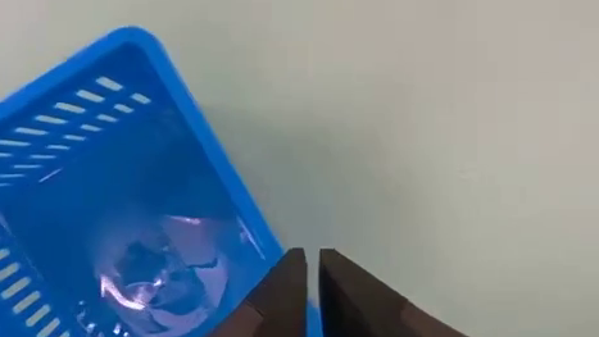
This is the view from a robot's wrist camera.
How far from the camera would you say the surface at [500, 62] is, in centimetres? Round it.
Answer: around 18 centimetres
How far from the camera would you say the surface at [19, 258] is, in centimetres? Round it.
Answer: around 16 centimetres
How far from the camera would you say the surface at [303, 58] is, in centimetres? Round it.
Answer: around 17 centimetres
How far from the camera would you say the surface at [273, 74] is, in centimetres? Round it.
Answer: around 17 centimetres
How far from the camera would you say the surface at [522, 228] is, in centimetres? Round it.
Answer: around 20 centimetres
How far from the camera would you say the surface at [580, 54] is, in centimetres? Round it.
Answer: around 19 centimetres
